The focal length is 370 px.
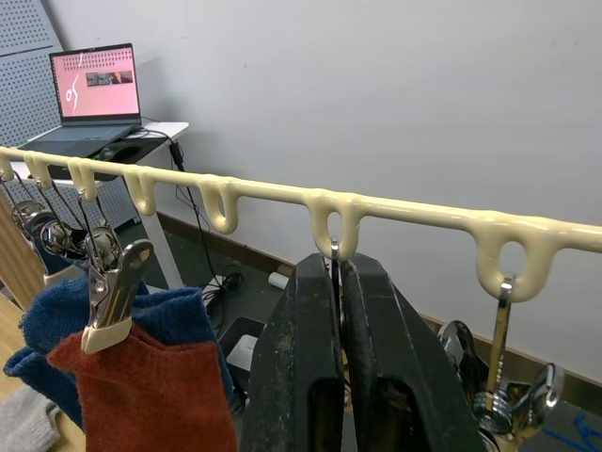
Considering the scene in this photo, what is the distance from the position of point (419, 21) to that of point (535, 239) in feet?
2.339

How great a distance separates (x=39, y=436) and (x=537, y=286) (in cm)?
37.9

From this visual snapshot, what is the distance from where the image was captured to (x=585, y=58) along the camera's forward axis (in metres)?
0.569

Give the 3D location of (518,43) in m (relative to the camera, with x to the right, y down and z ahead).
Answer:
(0.360, -0.293, 0.604)

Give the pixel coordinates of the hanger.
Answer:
[404,208]

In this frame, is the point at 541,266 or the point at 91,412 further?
the point at 91,412

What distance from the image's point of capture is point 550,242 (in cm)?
7.6

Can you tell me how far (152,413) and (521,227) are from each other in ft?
0.555

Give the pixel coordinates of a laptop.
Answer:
[94, 85]

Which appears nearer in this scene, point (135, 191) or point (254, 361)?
point (254, 361)

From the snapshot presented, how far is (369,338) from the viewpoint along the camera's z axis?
0.214 feet

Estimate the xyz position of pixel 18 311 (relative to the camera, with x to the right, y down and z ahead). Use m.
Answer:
(-0.351, 0.112, 0.450)

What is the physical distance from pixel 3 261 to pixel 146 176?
0.405 meters

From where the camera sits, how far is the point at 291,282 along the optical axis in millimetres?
82

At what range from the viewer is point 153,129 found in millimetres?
1015

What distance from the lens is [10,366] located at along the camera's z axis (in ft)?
0.645

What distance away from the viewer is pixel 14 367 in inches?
7.66

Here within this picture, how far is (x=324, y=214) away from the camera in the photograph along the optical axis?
0.095 metres

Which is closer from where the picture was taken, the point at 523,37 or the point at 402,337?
the point at 402,337
